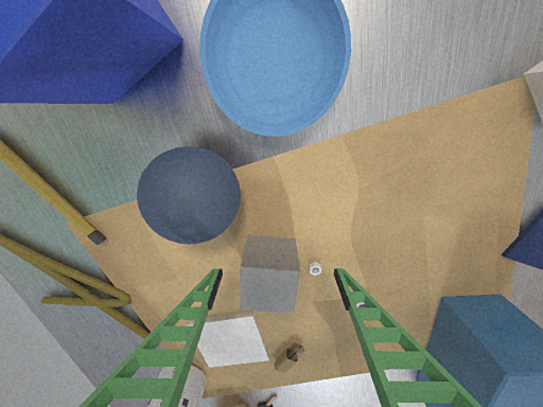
How far away does the surface at (x=228, y=157) sit from the point where this was shot in inches?

6.2

How far away does the nut near (x=315, y=270) sit from the point where this was shot in inches?

7.7

How far away does the block near (x=269, y=275) sit from the point where this was shot in inches?

5.9

How far away does the plug near (x=288, y=357) sit from the point where this was shot in inches?

9.2

How far away does the tile near (x=231, y=340) sit from the point where this was shot in inches?

9.1

How far away does the pencil near (x=49, y=194) sit from the point where this was shot in inches?

6.5

Please tell me the depth of the ball near (x=189, y=195) as seen from the camera. (in inches)

4.3

Is the bowl near (x=275, y=60) nearer than 10 in to the camera or not? True or false?

true

